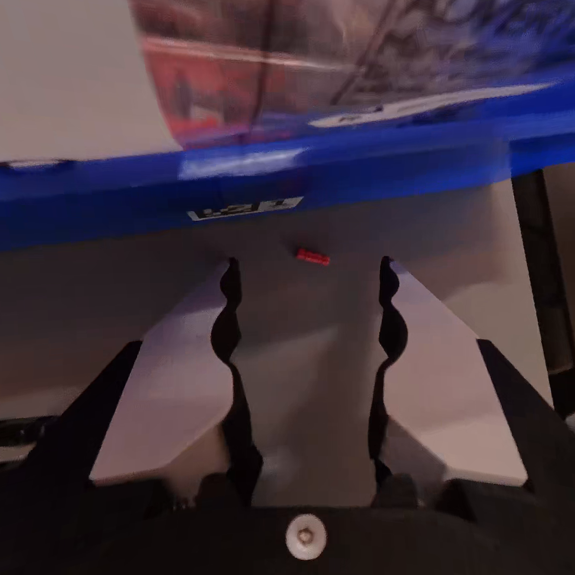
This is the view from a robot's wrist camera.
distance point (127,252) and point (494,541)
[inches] 5.9in
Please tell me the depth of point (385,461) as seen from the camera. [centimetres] 7.5cm
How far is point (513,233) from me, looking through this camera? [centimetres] 17.7cm
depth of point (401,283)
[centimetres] 11.2cm
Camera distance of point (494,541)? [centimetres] 4.6cm
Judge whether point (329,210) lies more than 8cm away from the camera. yes
